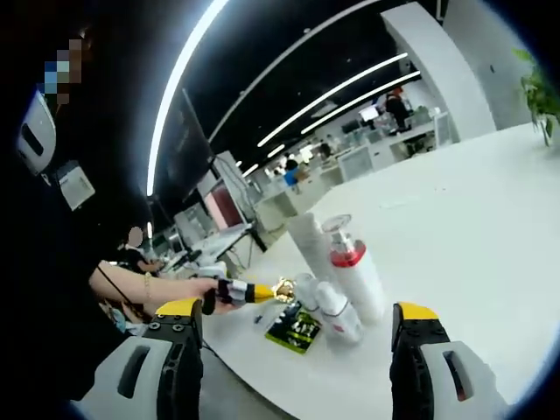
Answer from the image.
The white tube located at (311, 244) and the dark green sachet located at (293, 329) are 182mm apart.
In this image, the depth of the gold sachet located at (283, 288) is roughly 397mm.
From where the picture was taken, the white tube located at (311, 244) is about 232mm away.
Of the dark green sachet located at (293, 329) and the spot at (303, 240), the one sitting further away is the dark green sachet located at (293, 329).
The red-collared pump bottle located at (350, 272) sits 197mm from the camera.
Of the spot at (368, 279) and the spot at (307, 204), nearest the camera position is the spot at (368, 279).
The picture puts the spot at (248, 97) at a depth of 3098mm.
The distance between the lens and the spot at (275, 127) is 4882mm.
